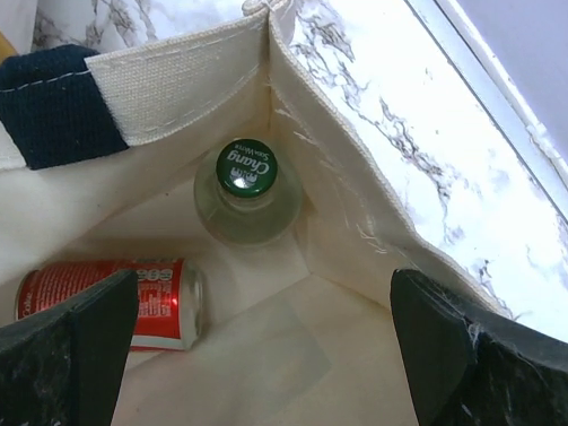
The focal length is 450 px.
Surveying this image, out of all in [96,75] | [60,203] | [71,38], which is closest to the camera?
[96,75]

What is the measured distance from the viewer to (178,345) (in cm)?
30.2

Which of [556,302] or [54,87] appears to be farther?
[556,302]

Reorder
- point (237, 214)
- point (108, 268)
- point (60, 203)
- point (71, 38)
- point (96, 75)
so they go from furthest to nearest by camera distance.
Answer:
point (71, 38) > point (108, 268) > point (237, 214) > point (60, 203) > point (96, 75)

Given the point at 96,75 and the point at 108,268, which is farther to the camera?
the point at 108,268

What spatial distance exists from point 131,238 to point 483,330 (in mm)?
310

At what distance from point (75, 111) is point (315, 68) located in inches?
11.16

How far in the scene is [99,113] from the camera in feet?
0.436

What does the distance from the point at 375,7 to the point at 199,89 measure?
311 mm

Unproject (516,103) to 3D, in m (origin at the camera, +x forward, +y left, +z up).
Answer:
(0.394, -0.207, 0.097)

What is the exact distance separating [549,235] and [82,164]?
1.235 feet

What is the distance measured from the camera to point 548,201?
38.4 cm

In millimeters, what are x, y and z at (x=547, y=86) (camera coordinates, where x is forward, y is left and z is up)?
(370, -220, 106)

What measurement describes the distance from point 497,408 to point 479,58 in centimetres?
38.8

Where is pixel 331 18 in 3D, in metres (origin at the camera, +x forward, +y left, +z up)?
(0.390, -0.041, 0.169)

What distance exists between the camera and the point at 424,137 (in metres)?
0.382

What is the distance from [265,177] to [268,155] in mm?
10

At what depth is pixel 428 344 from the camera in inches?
4.42

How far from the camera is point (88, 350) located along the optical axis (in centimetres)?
10.7

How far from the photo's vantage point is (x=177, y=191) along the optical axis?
361 mm

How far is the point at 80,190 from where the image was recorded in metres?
0.163

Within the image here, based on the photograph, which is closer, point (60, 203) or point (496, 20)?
point (60, 203)

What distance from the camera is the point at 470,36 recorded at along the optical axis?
39.8 cm
